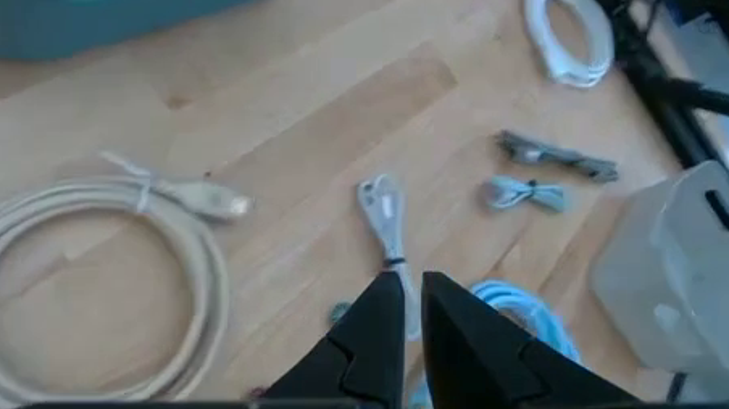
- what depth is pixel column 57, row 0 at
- 0.233 meters.
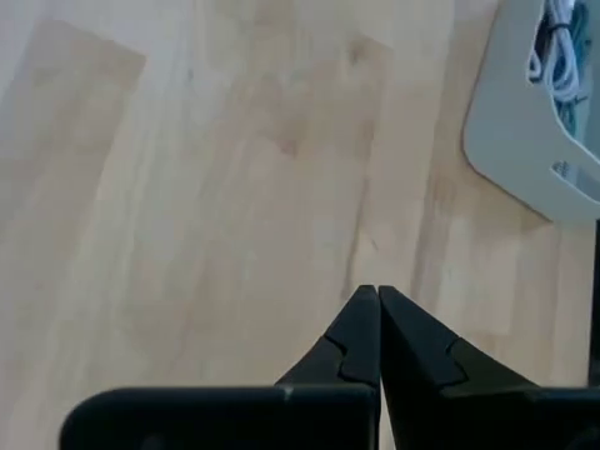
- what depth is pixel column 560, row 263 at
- 0.311 meters.
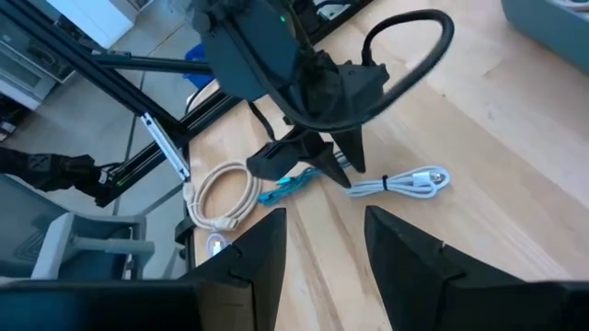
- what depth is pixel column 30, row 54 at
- 4.801 meters.
